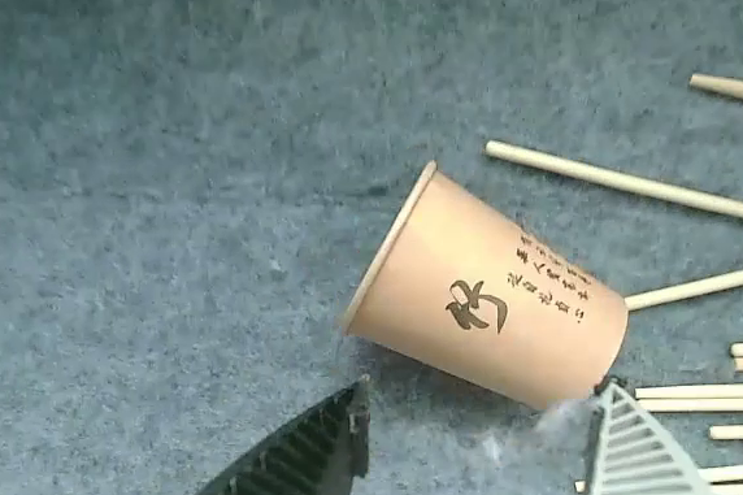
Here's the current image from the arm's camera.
Q1. Can you tell whether the tan paper cup is broader than 4 centimetres? Return a boolean.
A1. true

Q2. distance camera the tan paper cup
A2. roughly 19.2 centimetres

